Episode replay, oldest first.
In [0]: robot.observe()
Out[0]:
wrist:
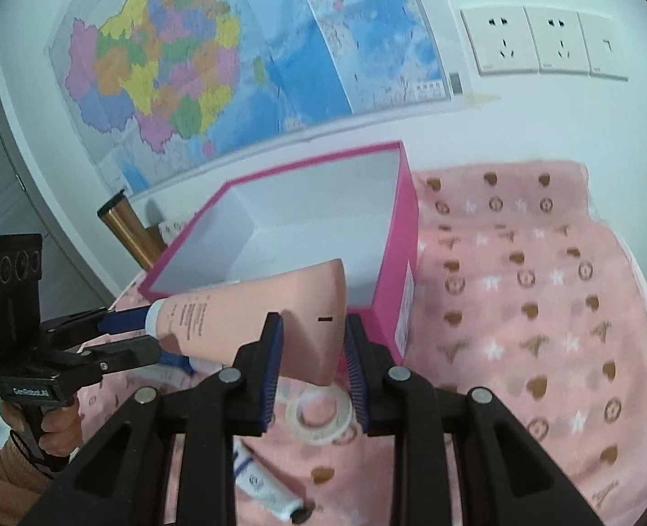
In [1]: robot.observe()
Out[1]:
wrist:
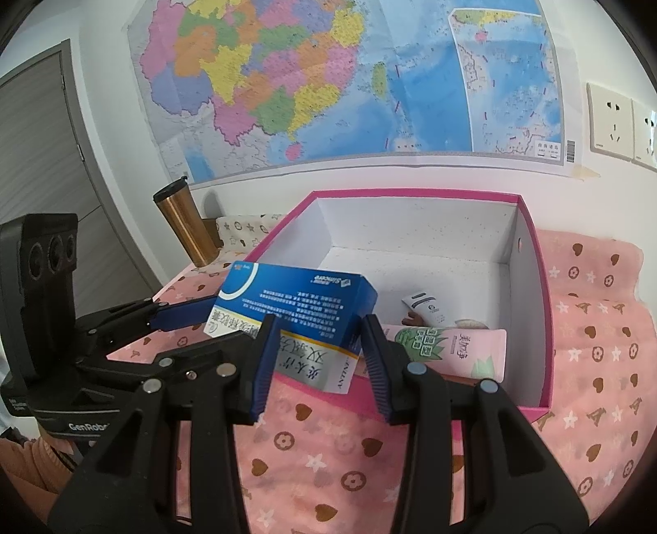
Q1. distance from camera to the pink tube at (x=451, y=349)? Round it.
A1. Depth: 17 centimetres.

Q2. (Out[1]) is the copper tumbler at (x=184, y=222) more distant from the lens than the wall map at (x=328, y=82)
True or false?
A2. True

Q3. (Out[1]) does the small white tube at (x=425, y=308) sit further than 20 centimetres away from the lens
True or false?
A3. True

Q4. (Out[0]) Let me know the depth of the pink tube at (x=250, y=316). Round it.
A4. Around 14 centimetres.

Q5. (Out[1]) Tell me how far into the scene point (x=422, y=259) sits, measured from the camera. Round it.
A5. 34 centimetres, roughly.

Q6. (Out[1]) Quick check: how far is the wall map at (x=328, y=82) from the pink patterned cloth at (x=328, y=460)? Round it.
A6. Approximately 44 centimetres.

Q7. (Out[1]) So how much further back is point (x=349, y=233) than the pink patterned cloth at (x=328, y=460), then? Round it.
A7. About 22 centimetres.

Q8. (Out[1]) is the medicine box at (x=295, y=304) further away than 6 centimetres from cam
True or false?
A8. True

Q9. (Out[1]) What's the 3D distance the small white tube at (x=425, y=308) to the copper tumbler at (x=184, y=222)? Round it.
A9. It comes to 48 centimetres.

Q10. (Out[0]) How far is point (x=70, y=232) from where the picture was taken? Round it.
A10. It's about 102 centimetres away.

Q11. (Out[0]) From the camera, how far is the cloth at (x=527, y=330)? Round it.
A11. About 20 centimetres from the camera.

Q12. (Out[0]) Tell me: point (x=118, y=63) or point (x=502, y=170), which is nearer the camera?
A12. Looks like point (x=502, y=170).

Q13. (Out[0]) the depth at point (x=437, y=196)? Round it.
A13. Around 35 centimetres.

